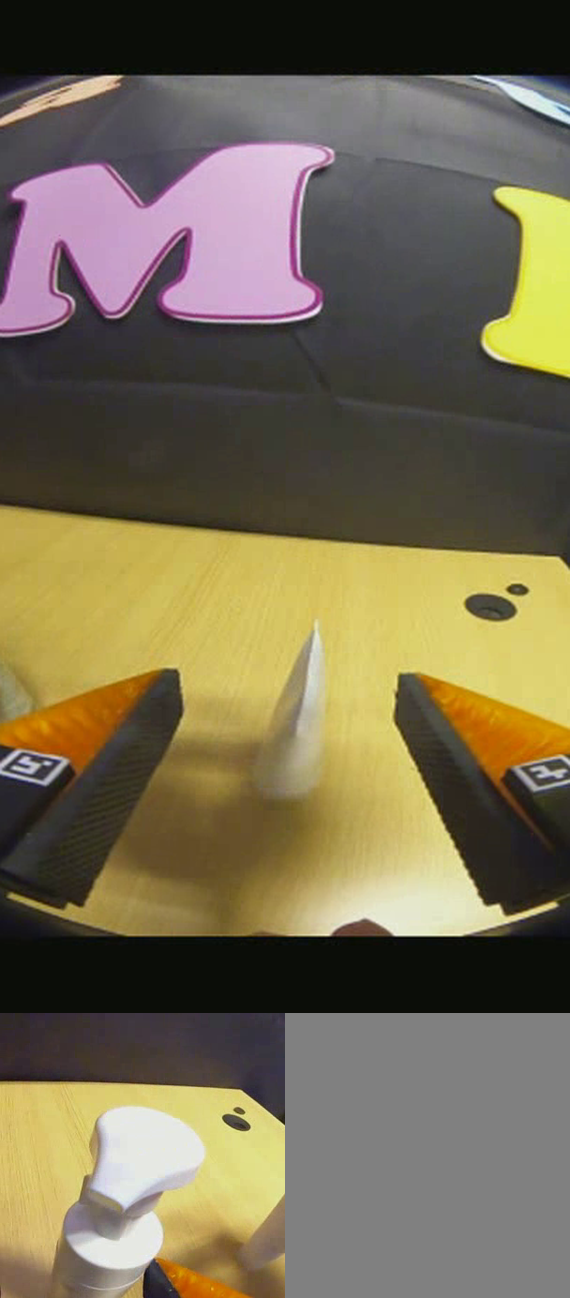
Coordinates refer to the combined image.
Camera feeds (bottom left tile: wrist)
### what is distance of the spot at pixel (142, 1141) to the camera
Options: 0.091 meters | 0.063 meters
0.091 meters

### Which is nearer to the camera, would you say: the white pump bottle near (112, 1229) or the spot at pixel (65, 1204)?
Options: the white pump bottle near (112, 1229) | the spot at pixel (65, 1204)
the white pump bottle near (112, 1229)

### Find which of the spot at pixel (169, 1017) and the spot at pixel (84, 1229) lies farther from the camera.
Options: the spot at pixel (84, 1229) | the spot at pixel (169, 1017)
the spot at pixel (169, 1017)

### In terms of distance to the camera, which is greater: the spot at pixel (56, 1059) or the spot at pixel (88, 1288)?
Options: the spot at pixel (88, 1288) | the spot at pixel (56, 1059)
the spot at pixel (56, 1059)

